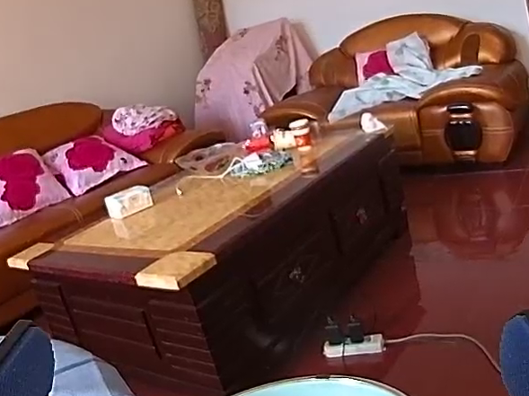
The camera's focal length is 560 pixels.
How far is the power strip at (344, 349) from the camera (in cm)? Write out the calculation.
Actual size ≈ 17.2 cm
Edge pixels: (323, 353), (384, 342)
Apparent size = √((384 - 323)² + (353 - 342)²) = 62 px
Distance = focal length × actual size / apparent size = 560 × 17.2 / 62 = 155.4 cm
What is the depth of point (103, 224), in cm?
175.7
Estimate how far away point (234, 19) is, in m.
4.584
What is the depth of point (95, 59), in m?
3.713
